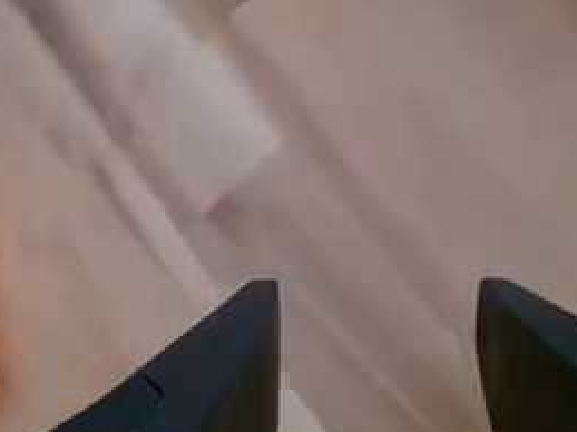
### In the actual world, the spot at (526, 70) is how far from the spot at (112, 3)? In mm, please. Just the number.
151

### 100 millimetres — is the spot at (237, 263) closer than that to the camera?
no

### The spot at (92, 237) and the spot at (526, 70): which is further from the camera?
spot at (92, 237)

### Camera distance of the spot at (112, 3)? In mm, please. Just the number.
266

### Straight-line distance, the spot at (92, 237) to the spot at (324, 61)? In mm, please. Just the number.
97

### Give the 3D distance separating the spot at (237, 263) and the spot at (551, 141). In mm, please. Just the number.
100

